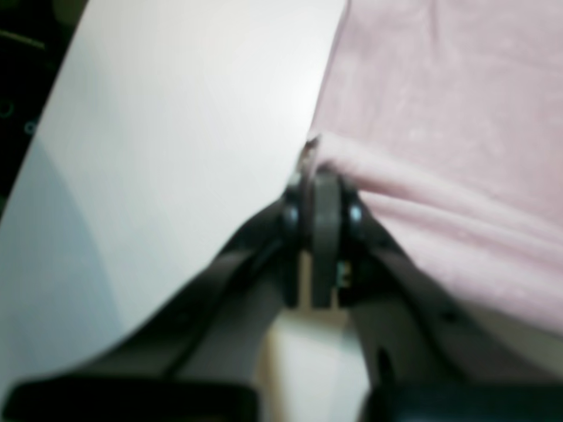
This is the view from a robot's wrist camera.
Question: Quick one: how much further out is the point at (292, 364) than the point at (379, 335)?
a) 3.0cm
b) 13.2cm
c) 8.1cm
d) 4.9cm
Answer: b) 13.2cm

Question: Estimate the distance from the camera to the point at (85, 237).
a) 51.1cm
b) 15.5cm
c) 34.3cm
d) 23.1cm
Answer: d) 23.1cm

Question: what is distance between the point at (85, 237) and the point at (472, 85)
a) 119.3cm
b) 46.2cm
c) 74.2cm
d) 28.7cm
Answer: d) 28.7cm

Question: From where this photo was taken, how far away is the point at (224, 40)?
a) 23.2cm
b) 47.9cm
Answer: a) 23.2cm

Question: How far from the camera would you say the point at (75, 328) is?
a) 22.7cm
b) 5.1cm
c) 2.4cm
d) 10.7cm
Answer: a) 22.7cm

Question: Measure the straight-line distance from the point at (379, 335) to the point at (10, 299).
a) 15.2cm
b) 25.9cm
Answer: b) 25.9cm

